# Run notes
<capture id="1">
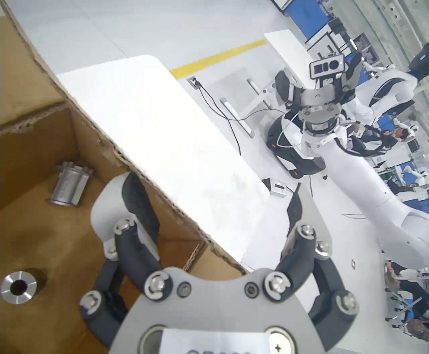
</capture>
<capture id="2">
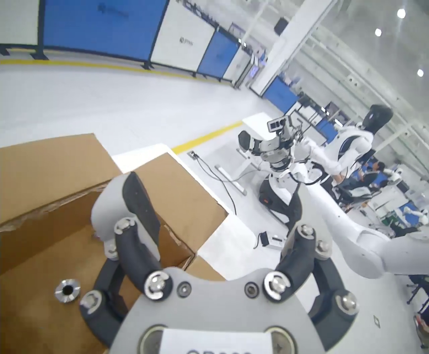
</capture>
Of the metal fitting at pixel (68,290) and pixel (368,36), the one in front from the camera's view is the metal fitting at pixel (68,290).
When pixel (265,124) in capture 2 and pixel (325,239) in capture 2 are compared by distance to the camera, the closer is pixel (325,239) in capture 2.
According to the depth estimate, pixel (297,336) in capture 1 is 0.045m from the camera.
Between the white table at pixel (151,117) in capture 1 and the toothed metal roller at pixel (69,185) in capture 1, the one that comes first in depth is the toothed metal roller.
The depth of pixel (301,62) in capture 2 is 5.260m.
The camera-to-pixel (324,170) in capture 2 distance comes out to 1.569m.
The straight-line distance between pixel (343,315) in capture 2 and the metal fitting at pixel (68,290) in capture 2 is 0.423m.
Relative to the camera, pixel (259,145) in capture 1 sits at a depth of 1.651m.
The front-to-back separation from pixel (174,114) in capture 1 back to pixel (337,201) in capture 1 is 1.890m.
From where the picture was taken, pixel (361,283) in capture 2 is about 2.004m away.
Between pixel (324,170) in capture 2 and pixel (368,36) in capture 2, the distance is 5.909m.
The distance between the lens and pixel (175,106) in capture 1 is 0.450m.
